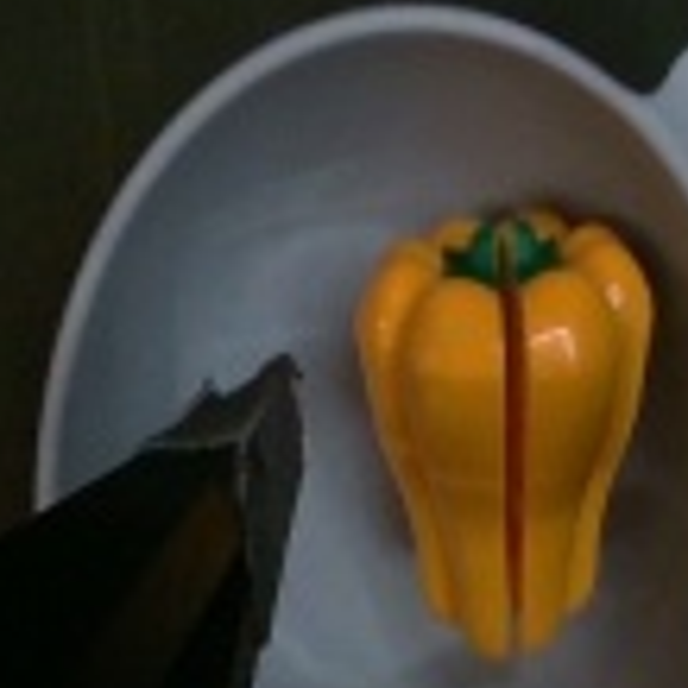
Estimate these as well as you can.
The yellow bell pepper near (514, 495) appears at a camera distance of 17.5 centimeters.
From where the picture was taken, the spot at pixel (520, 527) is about 17.8 centimeters away.
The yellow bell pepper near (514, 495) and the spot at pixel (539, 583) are 1.6 centimeters apart.
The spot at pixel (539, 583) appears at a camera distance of 18.3 centimeters.
